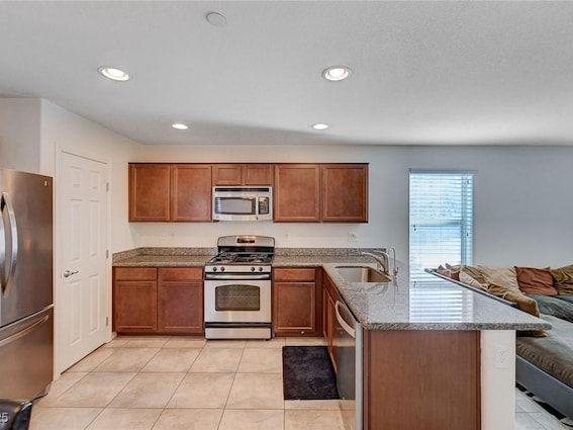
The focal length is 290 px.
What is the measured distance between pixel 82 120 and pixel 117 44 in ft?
5.41

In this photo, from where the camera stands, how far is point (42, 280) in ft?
7.38

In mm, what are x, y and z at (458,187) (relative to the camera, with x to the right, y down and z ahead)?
(2438, -390, 4296)

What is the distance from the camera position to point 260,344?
3.35m

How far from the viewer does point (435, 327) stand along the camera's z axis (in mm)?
1501

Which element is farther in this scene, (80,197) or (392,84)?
(80,197)

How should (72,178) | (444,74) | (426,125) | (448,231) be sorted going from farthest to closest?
(448,231)
(426,125)
(72,178)
(444,74)

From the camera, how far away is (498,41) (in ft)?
5.57

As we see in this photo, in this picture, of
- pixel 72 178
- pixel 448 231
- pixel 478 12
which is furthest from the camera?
pixel 448 231

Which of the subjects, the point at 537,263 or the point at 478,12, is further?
the point at 537,263

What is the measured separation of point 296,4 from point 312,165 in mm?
2515

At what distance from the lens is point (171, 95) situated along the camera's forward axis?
239cm

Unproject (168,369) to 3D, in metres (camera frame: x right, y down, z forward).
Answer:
(-1.13, 1.48, 2.77)

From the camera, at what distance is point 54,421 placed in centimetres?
204

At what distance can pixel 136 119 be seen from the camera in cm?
298

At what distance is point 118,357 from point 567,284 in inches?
210

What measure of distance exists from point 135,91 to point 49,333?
2.09 m

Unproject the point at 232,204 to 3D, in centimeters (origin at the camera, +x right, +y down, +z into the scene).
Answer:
(-70, -13, 379)

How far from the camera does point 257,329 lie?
3.44 m

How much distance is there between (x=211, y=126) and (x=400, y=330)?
271 cm

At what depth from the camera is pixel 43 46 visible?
1660 millimetres

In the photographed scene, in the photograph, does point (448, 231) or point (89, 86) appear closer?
point (89, 86)

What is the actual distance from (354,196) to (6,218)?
3.39 metres
